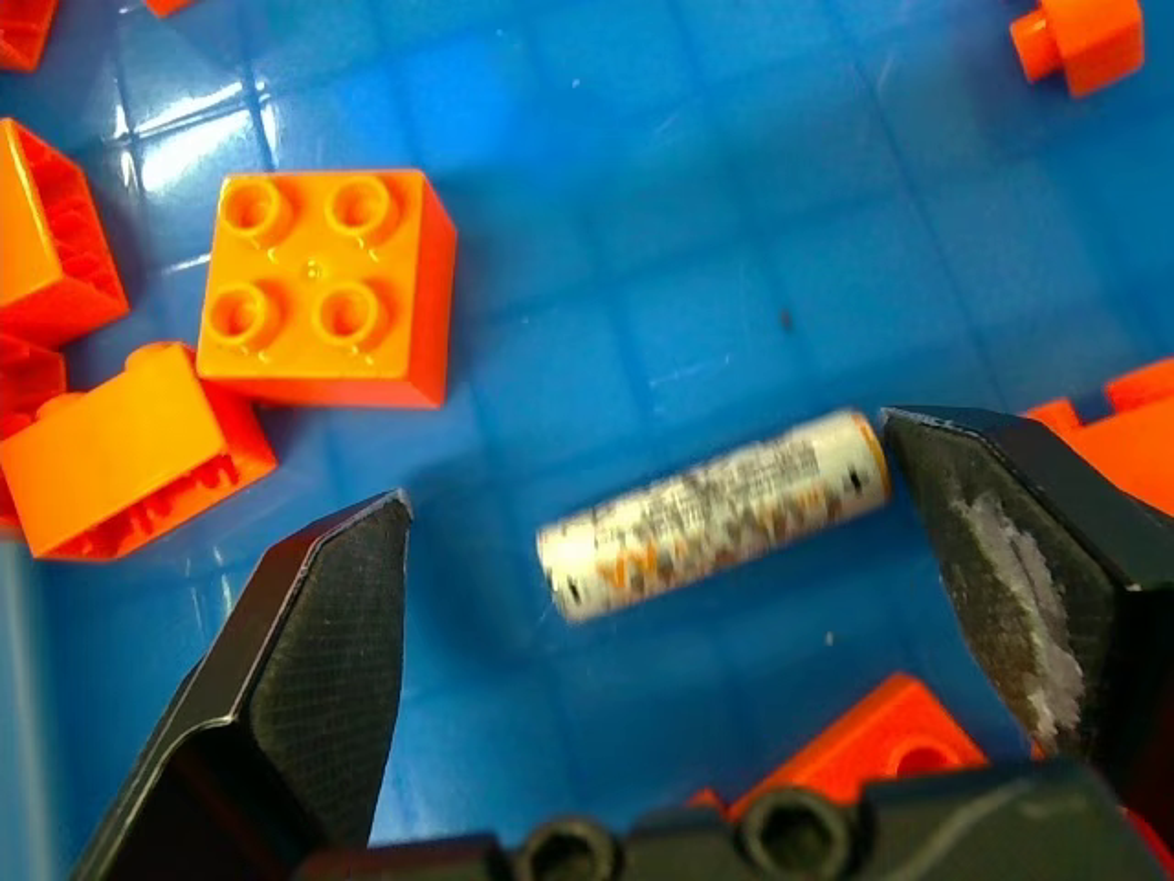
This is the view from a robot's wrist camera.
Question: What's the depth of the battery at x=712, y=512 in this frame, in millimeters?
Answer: 95 mm

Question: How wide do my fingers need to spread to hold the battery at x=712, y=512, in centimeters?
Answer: 1.4 cm

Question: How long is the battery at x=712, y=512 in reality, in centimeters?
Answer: 4.8 cm

